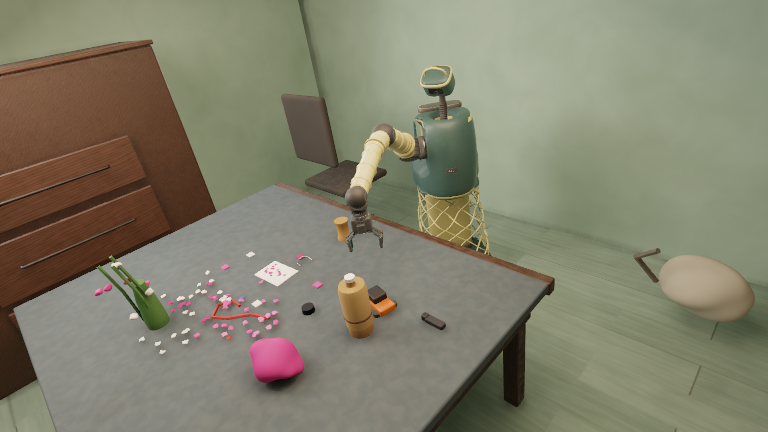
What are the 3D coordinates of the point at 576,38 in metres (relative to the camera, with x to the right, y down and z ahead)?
(1.229, -1.133, 2.698)

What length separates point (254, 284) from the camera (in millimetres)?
2152

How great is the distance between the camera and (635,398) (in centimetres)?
208.1

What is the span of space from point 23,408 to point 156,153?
5.864ft

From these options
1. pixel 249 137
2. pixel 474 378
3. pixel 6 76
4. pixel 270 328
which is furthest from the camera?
pixel 249 137

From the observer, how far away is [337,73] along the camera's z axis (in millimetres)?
4453

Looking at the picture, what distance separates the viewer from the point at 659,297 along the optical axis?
2.634m

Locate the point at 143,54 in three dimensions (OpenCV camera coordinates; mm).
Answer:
(-1585, -1064, 2787)

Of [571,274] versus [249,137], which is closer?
[571,274]

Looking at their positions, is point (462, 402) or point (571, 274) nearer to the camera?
point (462, 402)

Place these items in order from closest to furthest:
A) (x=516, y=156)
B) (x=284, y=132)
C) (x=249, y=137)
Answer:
(x=516, y=156) → (x=249, y=137) → (x=284, y=132)

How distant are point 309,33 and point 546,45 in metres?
2.613

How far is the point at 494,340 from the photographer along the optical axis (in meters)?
1.602

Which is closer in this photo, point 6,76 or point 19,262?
point 6,76

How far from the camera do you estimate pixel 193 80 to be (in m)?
3.730

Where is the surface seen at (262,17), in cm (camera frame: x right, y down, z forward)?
(-115.9, -189.4, 403.4)

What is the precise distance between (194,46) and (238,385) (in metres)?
3.153

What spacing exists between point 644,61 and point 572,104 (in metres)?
0.495

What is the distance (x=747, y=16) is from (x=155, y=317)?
10.535 feet

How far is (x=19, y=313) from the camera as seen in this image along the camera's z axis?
7.348 feet

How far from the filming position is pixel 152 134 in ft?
9.657

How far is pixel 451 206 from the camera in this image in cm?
283.8
